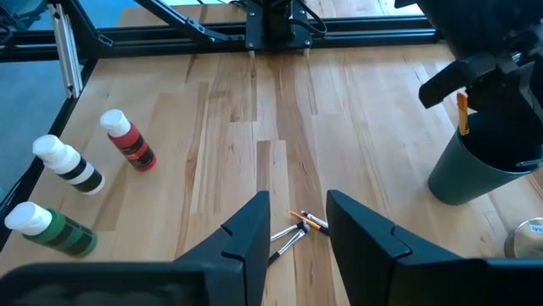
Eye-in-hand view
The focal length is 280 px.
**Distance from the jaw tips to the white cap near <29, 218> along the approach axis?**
Looks like 12cm.

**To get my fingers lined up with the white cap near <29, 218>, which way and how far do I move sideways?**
Around 24cm to the left.

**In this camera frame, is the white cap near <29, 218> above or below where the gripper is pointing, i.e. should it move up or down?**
Down, in its own frame.

